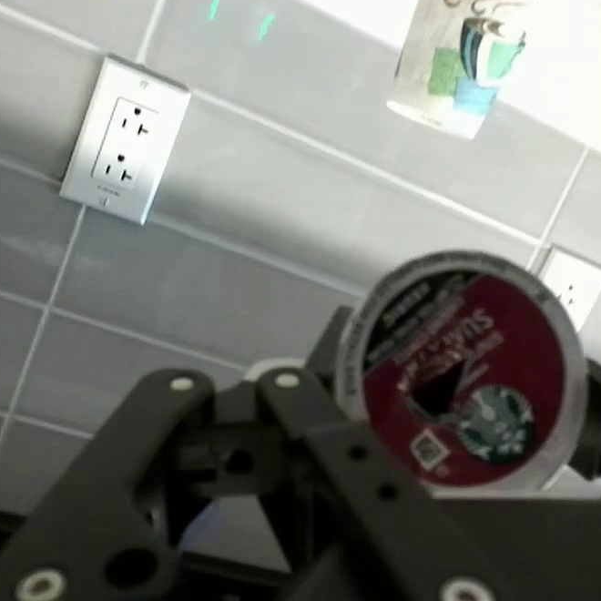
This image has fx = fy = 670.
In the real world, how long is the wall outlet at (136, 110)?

close to 0.116 m

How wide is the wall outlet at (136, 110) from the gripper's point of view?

Somewhere near 0.069 m.

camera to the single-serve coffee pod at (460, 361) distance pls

I'd say 0.142 m.

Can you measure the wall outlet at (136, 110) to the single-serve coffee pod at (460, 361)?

Roughly 0.440 m in a straight line.

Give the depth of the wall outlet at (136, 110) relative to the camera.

Roughly 0.523 m from the viewpoint.

